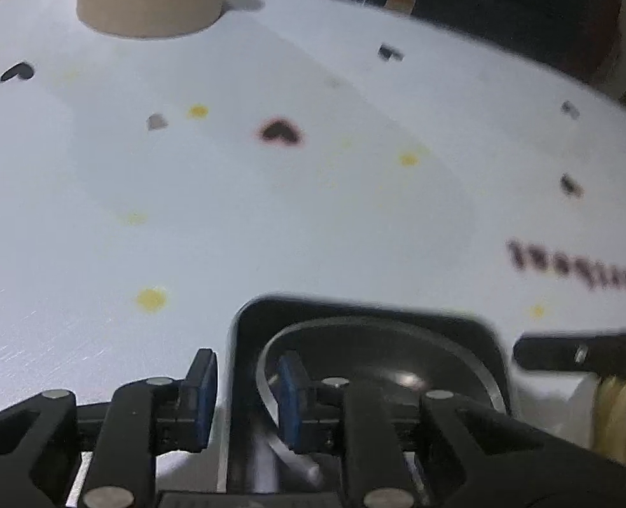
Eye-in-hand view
please estimate depth for the white tablecloth at (186,180)
(in m) Use a full sentence. In this image, the depth of the white tablecloth at (186,180) is roughly 0.28 m.
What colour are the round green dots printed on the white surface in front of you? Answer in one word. Yellow
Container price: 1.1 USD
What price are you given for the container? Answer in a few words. 1.1 USD
Quick one: the spot at pixel (183,29) nearer the lens than the spot at pixel (386,451)? Write 1 for yes and 0 for no. 0
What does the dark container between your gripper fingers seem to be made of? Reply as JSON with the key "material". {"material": "plastic"}
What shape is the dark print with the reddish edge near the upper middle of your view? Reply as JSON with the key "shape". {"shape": "heart"}
Between the spot at pixel (464,183) and the white tablecloth at (186,180), how far is it (m)? Use a full sentence. Measured point to point, the white tablecloth at (186,180) and the spot at pixel (464,183) are 0.21 m apart.
